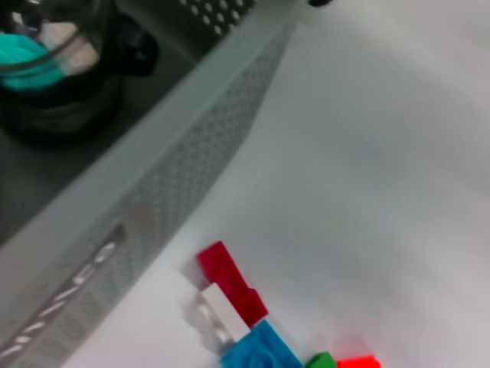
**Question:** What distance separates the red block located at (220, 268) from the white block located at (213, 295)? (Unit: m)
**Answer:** 0.017 metres

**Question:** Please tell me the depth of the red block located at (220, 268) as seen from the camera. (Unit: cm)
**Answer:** 25.9 centimetres

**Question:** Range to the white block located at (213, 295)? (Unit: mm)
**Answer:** 249 millimetres

